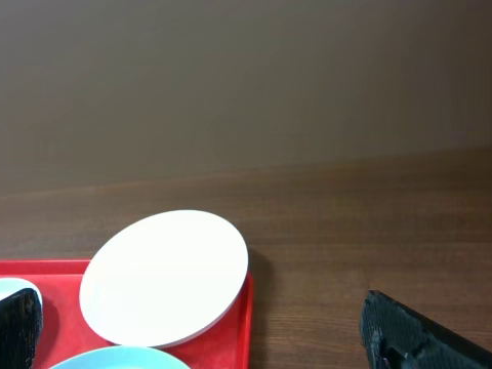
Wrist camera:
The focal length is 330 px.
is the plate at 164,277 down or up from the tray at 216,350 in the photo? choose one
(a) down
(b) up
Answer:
(b) up
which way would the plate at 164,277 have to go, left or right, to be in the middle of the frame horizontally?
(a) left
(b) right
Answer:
(b) right
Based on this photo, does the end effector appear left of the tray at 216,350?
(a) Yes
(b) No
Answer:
(a) Yes
